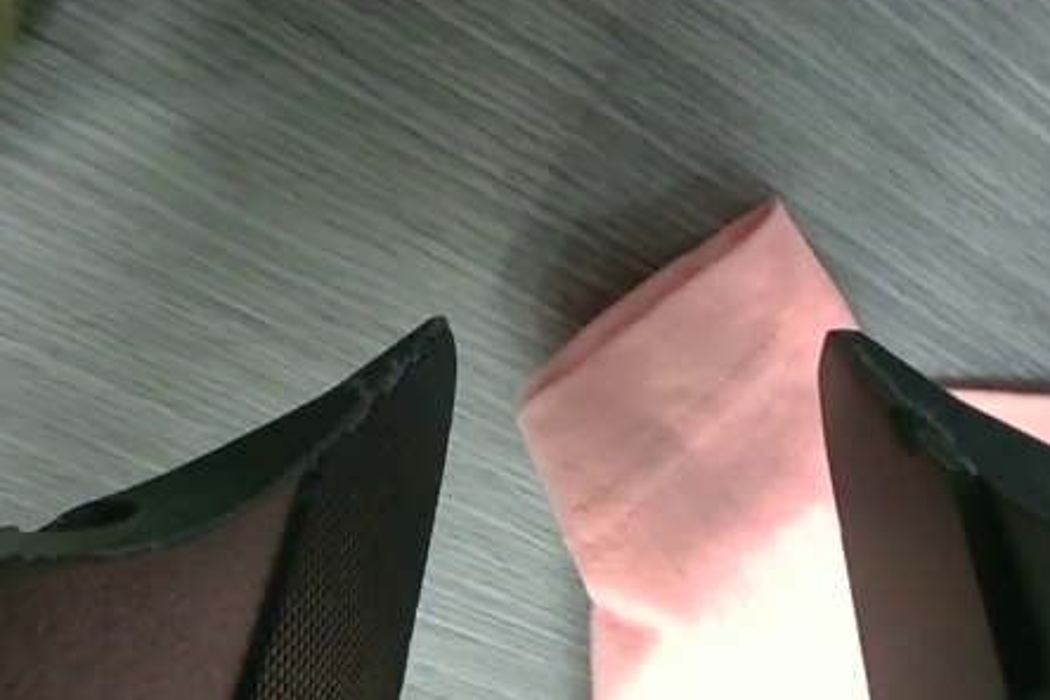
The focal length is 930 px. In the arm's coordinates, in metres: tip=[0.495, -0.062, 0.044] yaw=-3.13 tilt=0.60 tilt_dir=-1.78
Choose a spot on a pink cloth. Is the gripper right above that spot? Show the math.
Pink cloth: pixel (675, 436)
Going straight down, the gripper lands at: (633, 317)
Offset right in the picture ≈ 0.007 m
Offset up in the picture ≈ -0.020 m
Picture right, in the arm's axes = (cos(yaw), sin(yaw)) = (cos(-3.13), sin(-3.13)) = (-1.000, -0.012)
Picture up, in the arm's axes = (-sin(yaw), cos(yaw)) = (0.012, -1.000)
Move = offset right * picture right + offset up * picture up = 0.007 * (-1.000, -0.012) + (-0.020) * (0.012, -1.000) = (-0.007, 0.020) m
Target = tip + move = (0.495, -0.062) + (-0.007, 0.020) = (0.488, -0.042) m
Length of the move = sqrt((-0.007)^2 + 0.020^2) = 0.021 m
Lined up (within 0.02 m)? 0.021 >= 0.02, so no
